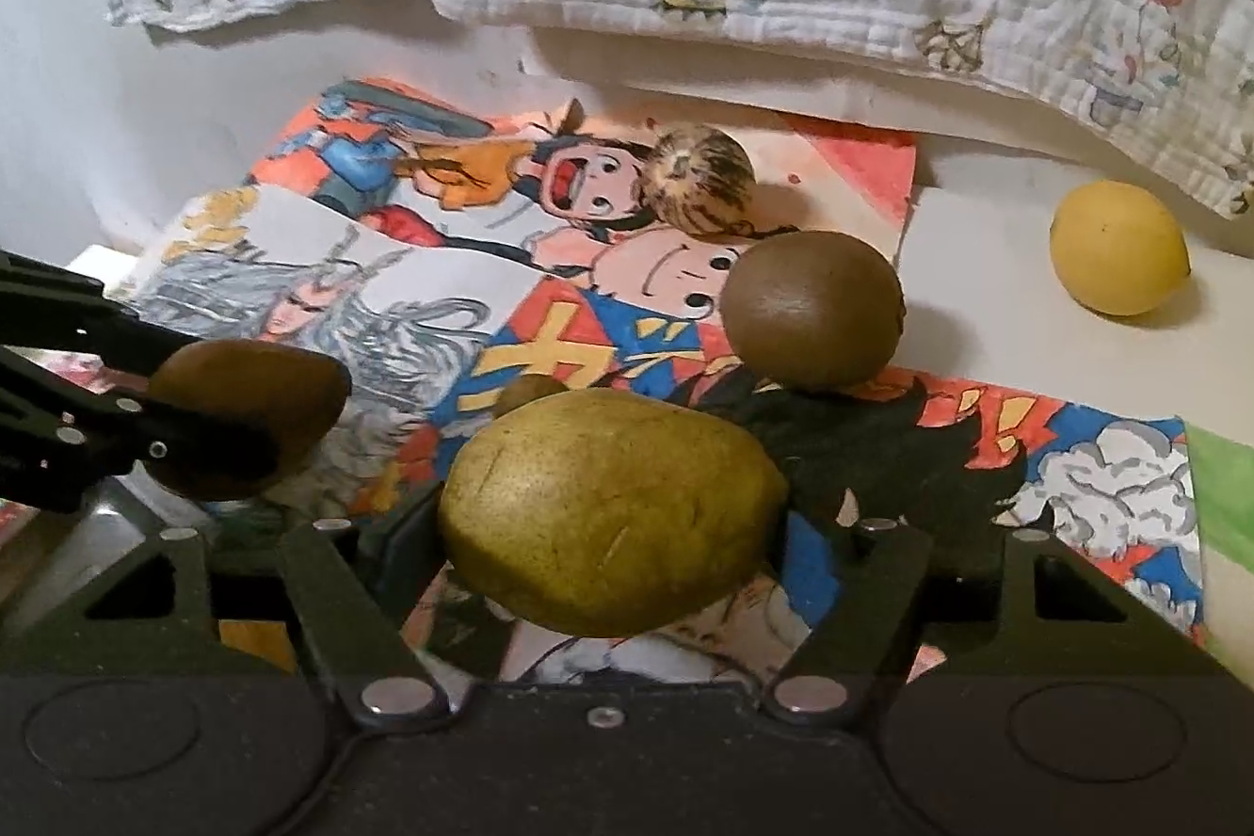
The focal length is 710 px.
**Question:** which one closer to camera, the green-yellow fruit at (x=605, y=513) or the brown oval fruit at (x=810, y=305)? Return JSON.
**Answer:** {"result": "green-yellow fruit"}

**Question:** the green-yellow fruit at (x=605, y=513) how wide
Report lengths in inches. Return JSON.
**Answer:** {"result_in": 2.3}

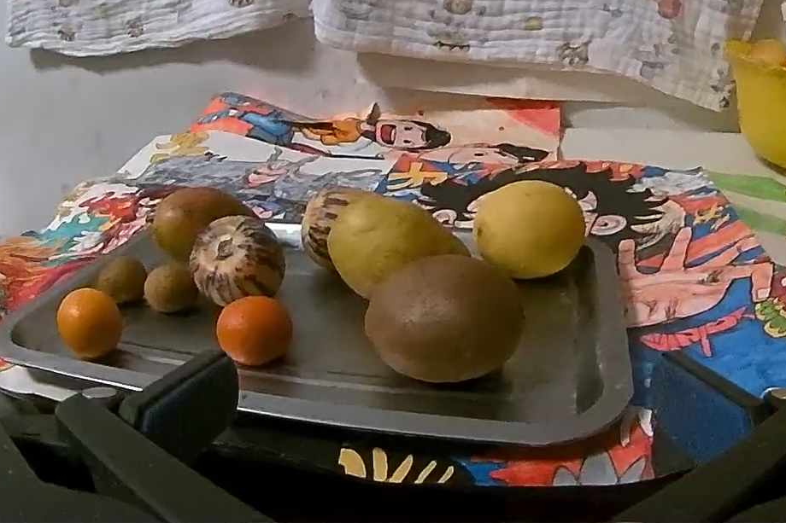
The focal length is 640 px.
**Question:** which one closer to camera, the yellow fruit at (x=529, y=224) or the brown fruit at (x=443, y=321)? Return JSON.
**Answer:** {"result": "brown fruit"}

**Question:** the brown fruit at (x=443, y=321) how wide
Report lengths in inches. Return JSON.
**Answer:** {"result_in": 2.6}

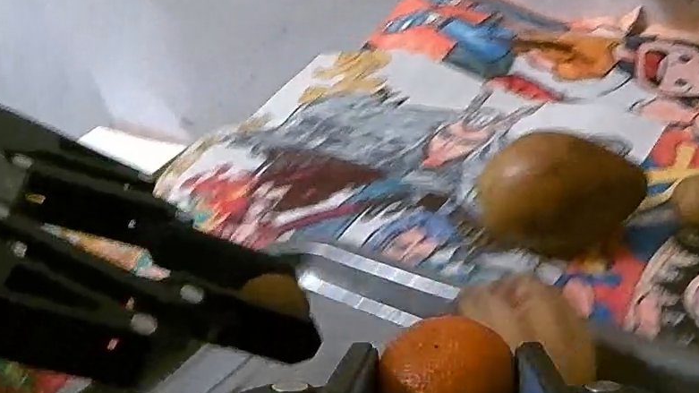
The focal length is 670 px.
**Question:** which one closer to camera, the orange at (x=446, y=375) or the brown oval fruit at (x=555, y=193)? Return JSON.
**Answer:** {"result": "orange"}

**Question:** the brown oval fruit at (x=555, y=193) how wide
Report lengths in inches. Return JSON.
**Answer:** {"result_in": 2.6}

